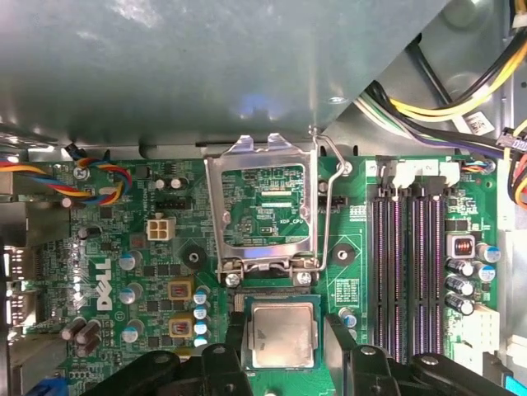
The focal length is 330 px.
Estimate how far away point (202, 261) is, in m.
0.16
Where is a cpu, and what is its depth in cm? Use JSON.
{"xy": [282, 333], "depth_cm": 15.7}
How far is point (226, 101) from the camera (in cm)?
9.4
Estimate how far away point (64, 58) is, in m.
0.06
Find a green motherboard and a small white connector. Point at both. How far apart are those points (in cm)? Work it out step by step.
Green motherboard: at (148, 272), depth ≈ 16.2 cm
Small white connector: at (160, 228), depth ≈ 15.1 cm
Offset across the image ≈ 2.5 cm
Depth offset = 16.2 − 15.1 = 1.1 cm
Straight-line distance = √(offset across the image² + depth offset²) = √(2.5² + 1.1²) = 2.7 cm
